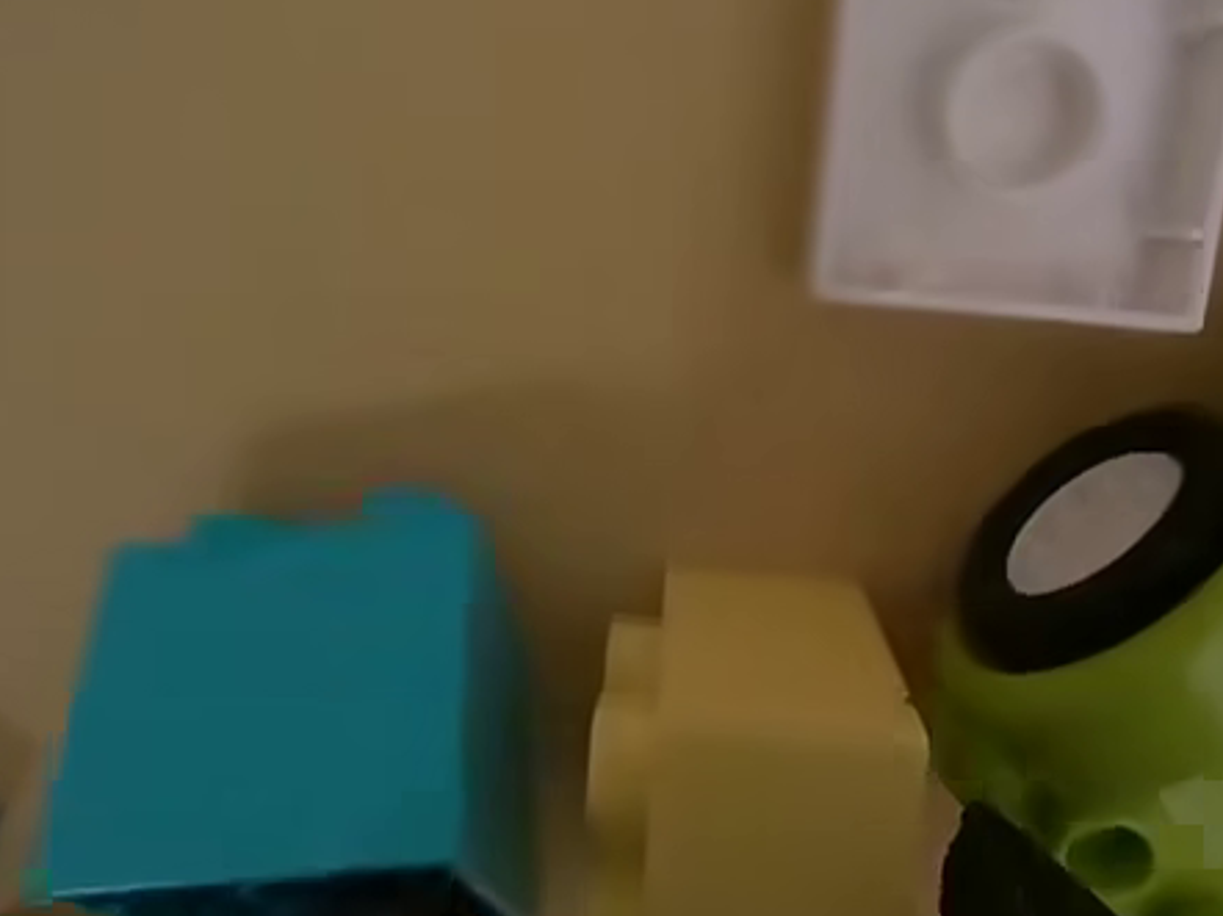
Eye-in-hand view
Q1. To move the teal block at [286, 707] closer to the middle of the picture, which way would it have to go, right or left?
A1. right

Q2. Is the teal block at [286, 707] closer to the image's left edge than to its right edge?
A2. yes

